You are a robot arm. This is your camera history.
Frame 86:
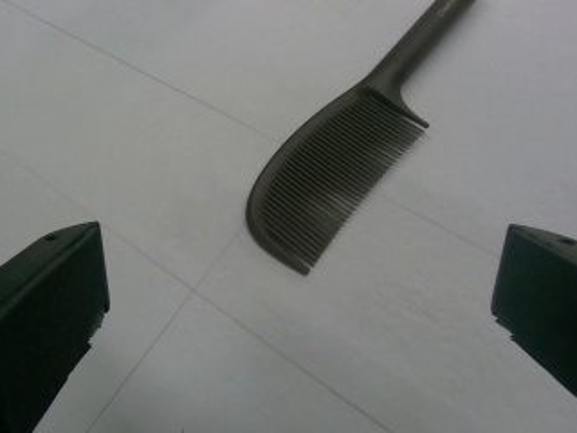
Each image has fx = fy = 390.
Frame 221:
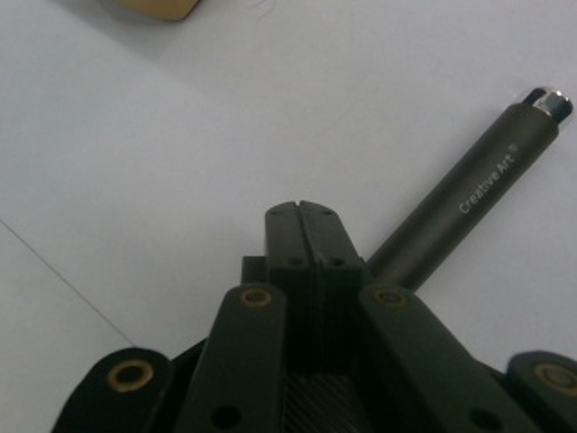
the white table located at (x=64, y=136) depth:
16.9 centimeters
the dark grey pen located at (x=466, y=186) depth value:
13.5 centimeters
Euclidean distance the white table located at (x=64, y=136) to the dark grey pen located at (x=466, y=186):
16.6 centimeters
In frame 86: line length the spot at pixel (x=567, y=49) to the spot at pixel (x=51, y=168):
31.0 centimeters
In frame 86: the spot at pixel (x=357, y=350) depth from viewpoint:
17.5 centimeters
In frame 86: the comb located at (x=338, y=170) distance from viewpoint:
20.9 centimeters
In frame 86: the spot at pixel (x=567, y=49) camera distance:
24.0 centimeters
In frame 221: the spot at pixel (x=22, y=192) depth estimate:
16.5 centimeters
